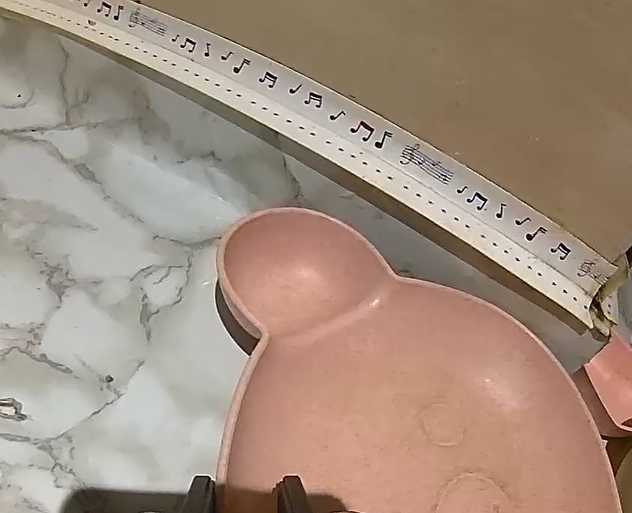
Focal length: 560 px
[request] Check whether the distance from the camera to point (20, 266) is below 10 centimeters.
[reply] No.
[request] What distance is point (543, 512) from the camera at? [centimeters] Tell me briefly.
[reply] Looks like 18.5 centimeters.
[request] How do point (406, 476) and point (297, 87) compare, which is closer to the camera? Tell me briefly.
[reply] The closer one is point (406, 476).
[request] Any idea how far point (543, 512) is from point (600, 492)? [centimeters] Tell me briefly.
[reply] Around 2.4 centimeters, point to point.
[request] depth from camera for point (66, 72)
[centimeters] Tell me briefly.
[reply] I'd say 27.5 centimeters.
